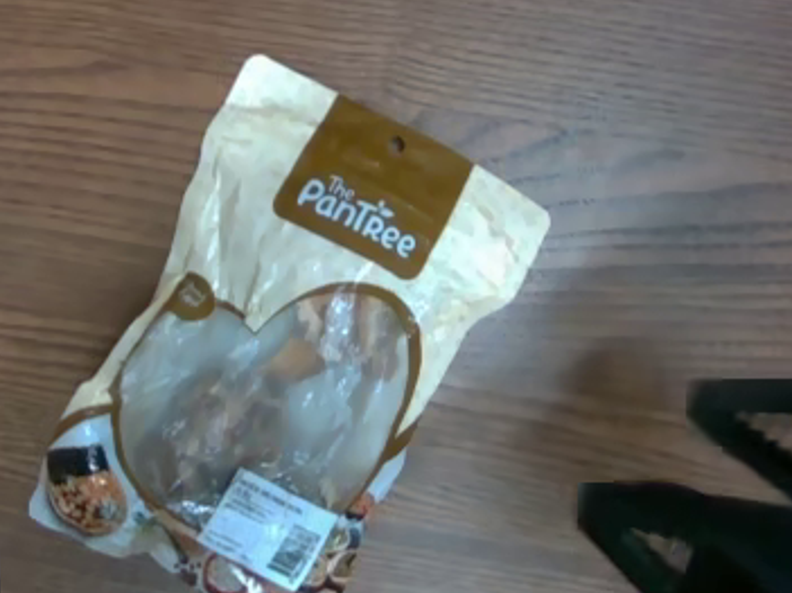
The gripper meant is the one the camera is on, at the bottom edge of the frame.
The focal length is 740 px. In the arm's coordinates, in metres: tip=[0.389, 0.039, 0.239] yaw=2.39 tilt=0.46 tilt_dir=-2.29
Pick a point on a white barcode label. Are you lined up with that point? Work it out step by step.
White barcode label: pixel (267, 528)
Spot straight below the gripper: (333, 393)
Offset right in the image ≈ -0.027 m
Offset up in the image ≈ -0.056 m
Image right, in the arm's axes = (cos(yaw), sin(yaw)) = (cos(2.39), sin(2.39)) = (-0.731, 0.683)
Image up, in the arm's axes = (-sin(yaw), cos(yaw)) = (-0.683, -0.731)
Move = offset right * image right + offset up * image up = -0.027 * (-0.731, 0.683) + (-0.056) * (-0.683, -0.731) = (0.058, 0.022) m
Target = tip + move = (0.389, 0.039) + (0.058, 0.022) = (0.447, 0.061) m
Distance to move = sqrt(0.058^2 + 0.022^2) = 0.062 m
Lined up (within 0.02 m)? 0.062 >= 0.02, so no
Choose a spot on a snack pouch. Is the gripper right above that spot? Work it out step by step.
Snack pouch: pixel (357, 242)
Spot straight below the gripper: (333, 393)
Offset right in the image ≈ 0.009 m
Offset up in the image ≈ 0.065 m
Image right, in the arm's axes = (cos(yaw), sin(yaw)) = (cos(2.39), sin(2.39)) = (-0.731, 0.683)
Image up, in the arm's axes = (-sin(yaw), cos(yaw)) = (-0.683, -0.731)
Move = offset right * image right + offset up * image up = 0.009 * (-0.731, 0.683) + 0.065 * (-0.683, -0.731) = (-0.051, -0.041) m
Target = tip + move = (0.389, 0.039) + (-0.051, -0.041) = (0.338, -0.002) m
Distance to move = sqrt((-0.051)^2 + (-0.041)^2) = 0.065 m
Lined up (within 0.02 m)? 0.065 >= 0.02, so no
